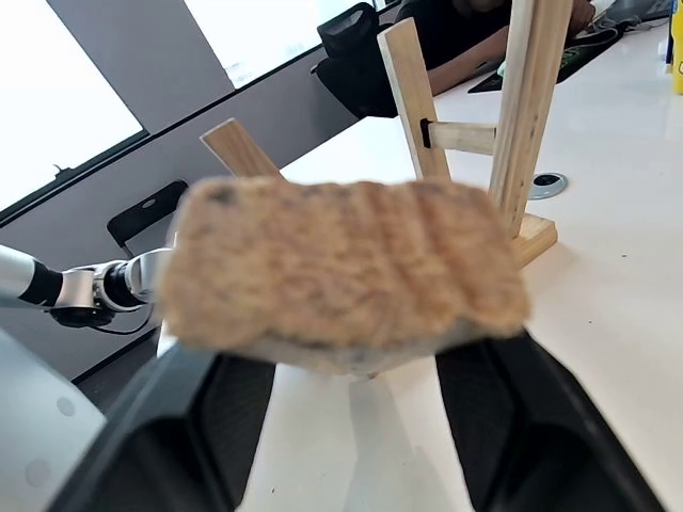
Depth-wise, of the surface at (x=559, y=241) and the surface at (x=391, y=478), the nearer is the surface at (x=391, y=478).
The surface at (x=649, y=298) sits 250 mm from the camera.
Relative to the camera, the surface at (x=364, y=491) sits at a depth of 231 mm.
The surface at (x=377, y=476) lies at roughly 235 mm from the camera.
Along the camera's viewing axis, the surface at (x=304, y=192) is 61 mm out.
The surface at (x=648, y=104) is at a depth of 445 mm.
